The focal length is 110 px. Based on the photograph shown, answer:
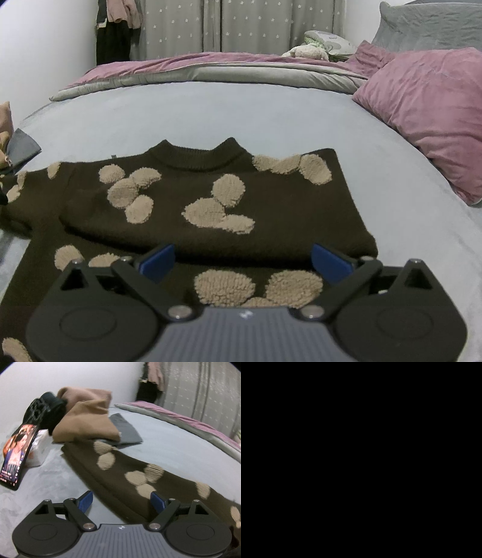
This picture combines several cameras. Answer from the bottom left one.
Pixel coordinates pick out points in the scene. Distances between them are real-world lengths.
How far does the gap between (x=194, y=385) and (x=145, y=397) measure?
1.111m

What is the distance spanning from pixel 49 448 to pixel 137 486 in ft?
0.878

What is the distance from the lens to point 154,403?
2130mm

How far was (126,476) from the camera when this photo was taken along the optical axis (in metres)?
0.217

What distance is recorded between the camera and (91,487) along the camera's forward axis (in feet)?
0.615

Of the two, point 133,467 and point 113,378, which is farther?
point 113,378

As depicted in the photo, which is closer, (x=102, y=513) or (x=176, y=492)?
(x=102, y=513)

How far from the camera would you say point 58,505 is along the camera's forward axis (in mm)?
86

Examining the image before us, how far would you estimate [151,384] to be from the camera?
1779 millimetres

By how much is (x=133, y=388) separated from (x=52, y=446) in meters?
2.354

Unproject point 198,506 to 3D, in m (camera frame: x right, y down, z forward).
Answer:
(0.069, 0.036, 0.079)

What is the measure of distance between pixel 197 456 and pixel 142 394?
2165 mm

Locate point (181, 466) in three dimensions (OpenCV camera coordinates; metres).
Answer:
(0.173, 0.001, 0.292)

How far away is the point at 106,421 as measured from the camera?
31.0 cm

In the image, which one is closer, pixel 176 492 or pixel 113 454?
pixel 176 492

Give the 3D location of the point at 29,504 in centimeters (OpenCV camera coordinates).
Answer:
(-15.2, 6.2, 13.1)

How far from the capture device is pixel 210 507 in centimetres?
14.9

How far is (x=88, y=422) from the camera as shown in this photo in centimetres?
30.1

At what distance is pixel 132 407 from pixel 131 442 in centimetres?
87.4

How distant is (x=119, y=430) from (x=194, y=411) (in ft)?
6.972

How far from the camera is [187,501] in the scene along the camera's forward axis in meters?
0.166

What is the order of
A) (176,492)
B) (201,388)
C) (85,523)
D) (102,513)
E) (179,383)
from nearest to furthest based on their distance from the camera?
(85,523) < (102,513) < (176,492) < (201,388) < (179,383)

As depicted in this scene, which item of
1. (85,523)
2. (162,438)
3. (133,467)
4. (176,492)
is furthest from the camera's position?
(162,438)
